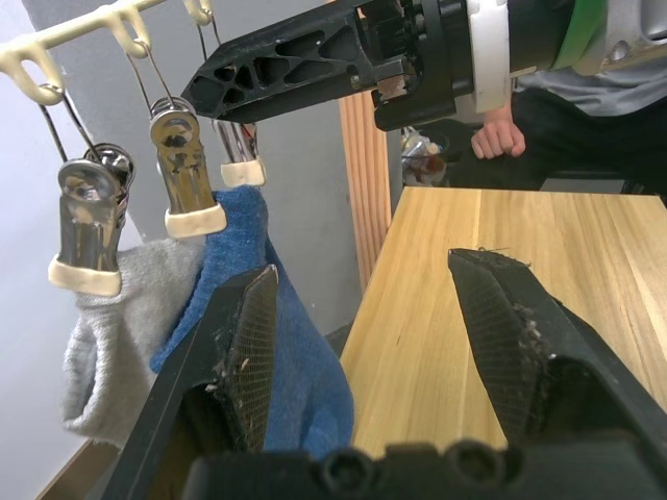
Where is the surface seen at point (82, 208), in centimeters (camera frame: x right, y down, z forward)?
(-6.7, -1.0, 10.7)

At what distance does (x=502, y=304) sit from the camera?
7.6 cm

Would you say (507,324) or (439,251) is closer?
(507,324)

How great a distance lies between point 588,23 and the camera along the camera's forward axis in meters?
0.130

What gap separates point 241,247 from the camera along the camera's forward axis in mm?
140

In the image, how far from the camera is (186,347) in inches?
2.81

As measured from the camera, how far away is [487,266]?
0.088m

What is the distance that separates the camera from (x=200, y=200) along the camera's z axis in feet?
0.426

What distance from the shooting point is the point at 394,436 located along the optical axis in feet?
0.939

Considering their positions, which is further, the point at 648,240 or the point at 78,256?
the point at 648,240

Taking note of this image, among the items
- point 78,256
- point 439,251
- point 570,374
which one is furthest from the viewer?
point 439,251

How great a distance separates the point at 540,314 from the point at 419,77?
9.6cm

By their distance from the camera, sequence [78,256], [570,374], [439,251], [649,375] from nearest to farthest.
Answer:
[570,374], [78,256], [649,375], [439,251]

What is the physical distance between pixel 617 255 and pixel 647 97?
0.670 meters

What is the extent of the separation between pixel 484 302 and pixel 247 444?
54mm

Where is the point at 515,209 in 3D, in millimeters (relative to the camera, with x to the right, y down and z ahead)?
(207, -45, 480)

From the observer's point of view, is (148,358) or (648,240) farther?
(648,240)

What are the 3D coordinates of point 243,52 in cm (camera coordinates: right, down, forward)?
(-3.0, -6.2, 12.8)

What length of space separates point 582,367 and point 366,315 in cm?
31.8

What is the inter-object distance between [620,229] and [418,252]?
210 mm

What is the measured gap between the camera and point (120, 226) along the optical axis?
0.376 ft

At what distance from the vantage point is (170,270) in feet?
0.402

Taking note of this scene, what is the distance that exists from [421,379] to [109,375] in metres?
0.255
